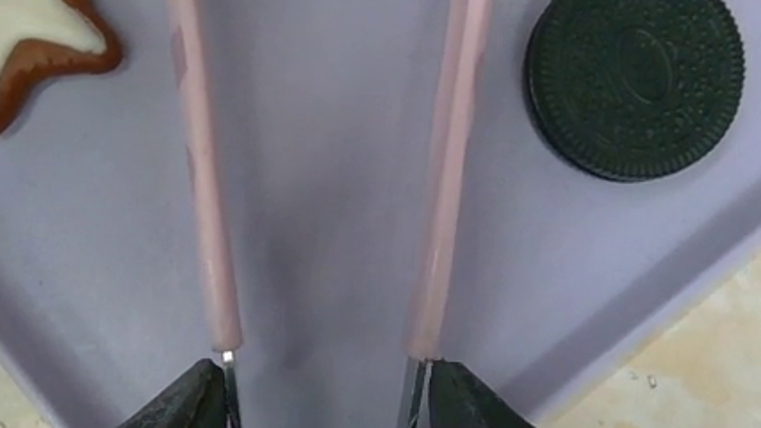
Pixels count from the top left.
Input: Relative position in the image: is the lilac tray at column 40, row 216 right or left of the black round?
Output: Left.
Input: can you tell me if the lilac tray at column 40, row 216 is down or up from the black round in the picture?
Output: Down.
